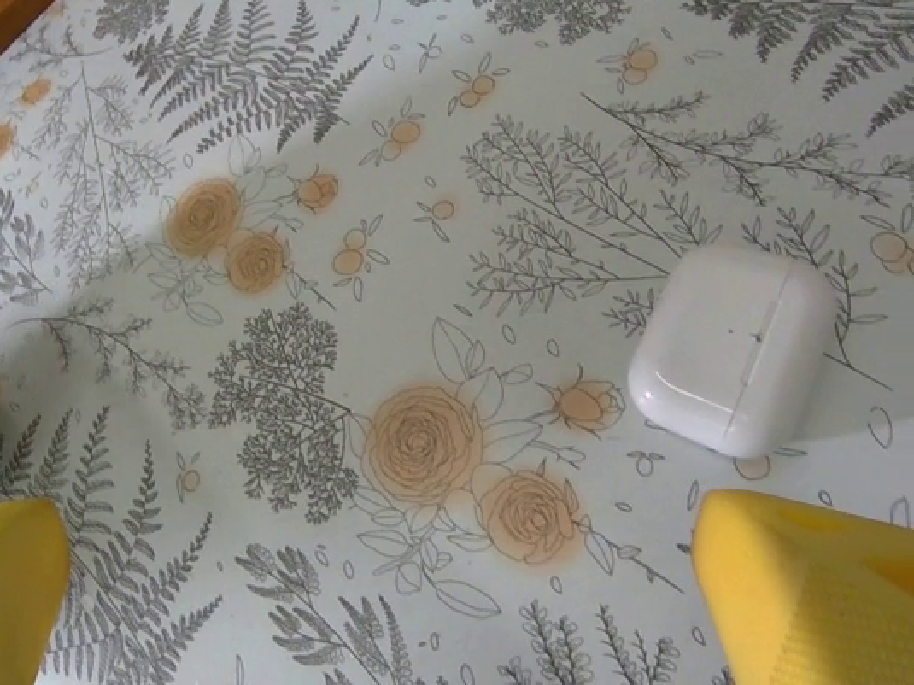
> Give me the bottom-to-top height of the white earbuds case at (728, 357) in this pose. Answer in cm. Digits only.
2.2
